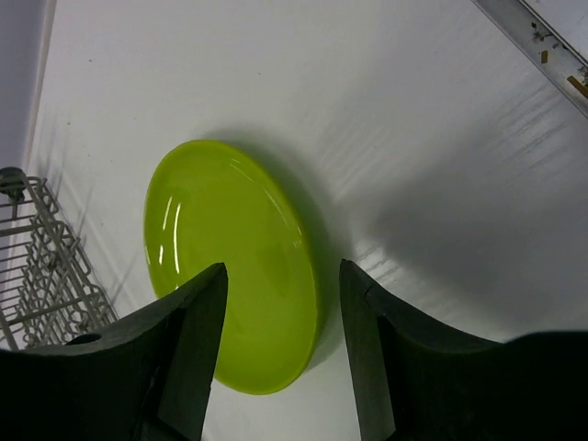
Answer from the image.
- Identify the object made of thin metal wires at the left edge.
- It is a wire rack or basket.
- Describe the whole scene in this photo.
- A shallow yellow-green dish lies on a pale surface, with two black gripper fingers reaching in from the bottom of the view. A metal wire rack stands at the left edge, and a metallic strip with worn-looking brownish marks crosses the top right corner.
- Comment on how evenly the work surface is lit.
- The lighting is uneven, with soft shadows darkening parts of the surface, especially on the right.
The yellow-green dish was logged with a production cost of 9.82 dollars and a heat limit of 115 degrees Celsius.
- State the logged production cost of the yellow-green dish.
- The logged production cost of the dish is 9.82 dollars.
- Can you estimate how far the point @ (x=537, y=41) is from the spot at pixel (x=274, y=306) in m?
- 0.165 meters.
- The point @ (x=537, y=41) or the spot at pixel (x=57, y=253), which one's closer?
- The point @ (x=537, y=41).
